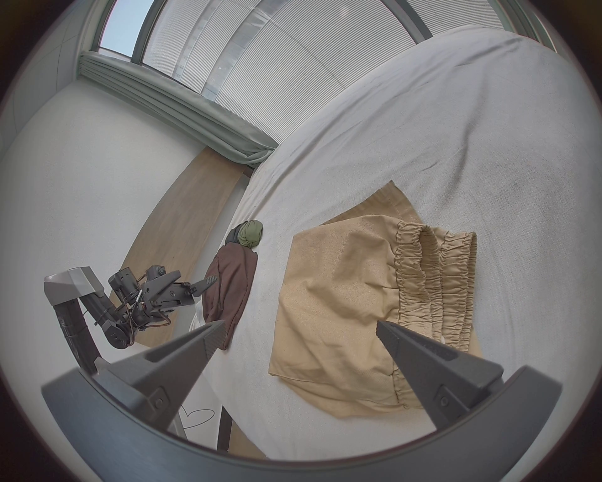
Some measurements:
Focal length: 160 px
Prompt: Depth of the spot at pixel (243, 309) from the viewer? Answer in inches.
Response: 16.0

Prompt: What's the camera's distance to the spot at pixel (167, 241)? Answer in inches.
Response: 31.1

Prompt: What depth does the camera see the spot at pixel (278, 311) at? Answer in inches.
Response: 9.5

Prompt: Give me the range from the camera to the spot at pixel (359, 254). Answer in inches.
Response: 7.0

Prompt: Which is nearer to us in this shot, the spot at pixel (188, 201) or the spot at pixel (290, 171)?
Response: spot at pixel (290, 171)

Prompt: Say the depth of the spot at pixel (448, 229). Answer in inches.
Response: 5.4

